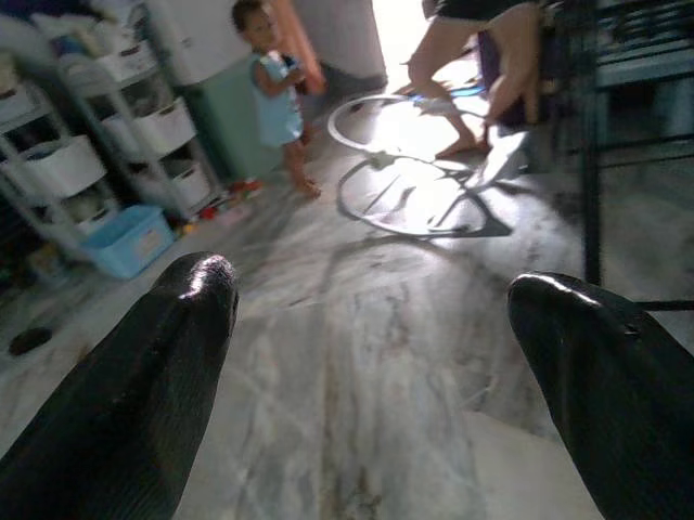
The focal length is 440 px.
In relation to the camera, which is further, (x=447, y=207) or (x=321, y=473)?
(x=447, y=207)

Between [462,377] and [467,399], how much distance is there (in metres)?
0.053

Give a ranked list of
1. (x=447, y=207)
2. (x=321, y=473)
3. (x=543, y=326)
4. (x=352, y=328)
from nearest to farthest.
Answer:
(x=543, y=326), (x=321, y=473), (x=352, y=328), (x=447, y=207)

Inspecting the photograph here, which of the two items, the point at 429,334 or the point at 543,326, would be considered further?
the point at 429,334

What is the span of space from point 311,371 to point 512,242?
65.6 cm

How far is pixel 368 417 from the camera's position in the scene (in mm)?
917

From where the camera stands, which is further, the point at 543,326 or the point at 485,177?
the point at 485,177

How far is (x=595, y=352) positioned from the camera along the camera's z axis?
2.82 inches

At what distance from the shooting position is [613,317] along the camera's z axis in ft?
0.233

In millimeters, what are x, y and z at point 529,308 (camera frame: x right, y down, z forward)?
(39, 11, 95)

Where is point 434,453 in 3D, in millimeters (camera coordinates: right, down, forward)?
(156, 365, 825)

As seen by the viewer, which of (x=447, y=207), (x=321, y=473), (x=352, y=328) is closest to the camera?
(x=321, y=473)

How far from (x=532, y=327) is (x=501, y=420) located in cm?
83.9

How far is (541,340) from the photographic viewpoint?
3.52 inches

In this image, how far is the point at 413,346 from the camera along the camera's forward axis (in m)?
1.035

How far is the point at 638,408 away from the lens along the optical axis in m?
0.062

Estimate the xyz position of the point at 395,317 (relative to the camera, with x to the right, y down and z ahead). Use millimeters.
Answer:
(113, 150, 1124)

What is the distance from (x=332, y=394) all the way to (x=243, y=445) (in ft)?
0.707

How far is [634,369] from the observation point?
0.209 ft

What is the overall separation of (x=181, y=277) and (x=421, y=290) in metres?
1.118

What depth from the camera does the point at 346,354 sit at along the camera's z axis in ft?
3.499

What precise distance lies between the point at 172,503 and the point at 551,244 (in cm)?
125.6

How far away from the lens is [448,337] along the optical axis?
3.373ft
